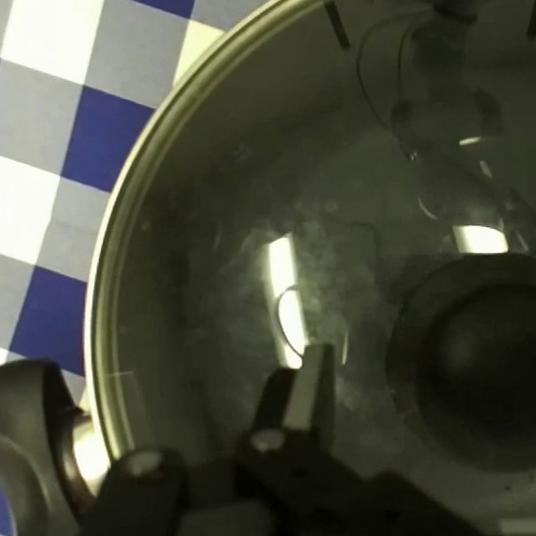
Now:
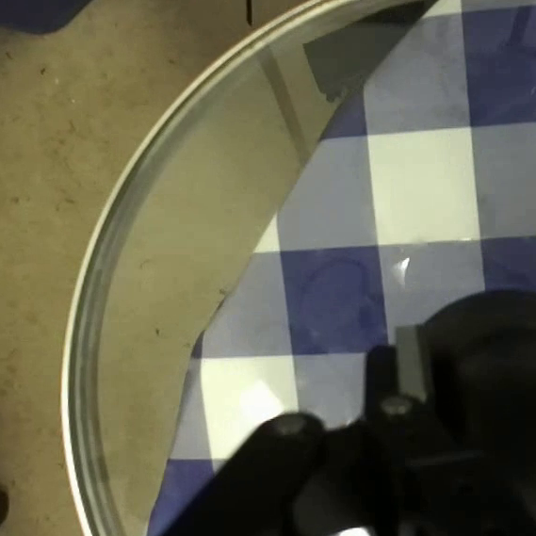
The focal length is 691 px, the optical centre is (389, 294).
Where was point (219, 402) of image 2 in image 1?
out of view
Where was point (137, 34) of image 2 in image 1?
out of view
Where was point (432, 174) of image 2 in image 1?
out of view
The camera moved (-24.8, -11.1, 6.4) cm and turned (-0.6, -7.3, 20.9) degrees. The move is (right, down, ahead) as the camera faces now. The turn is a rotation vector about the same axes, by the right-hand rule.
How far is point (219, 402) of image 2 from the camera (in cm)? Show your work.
Match in image 1: out of view, so can't triangulate
Depth ≈ 29.2 cm
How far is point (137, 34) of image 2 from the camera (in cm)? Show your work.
Match in image 1: out of view, so can't triangulate
Depth ≈ 109.1 cm
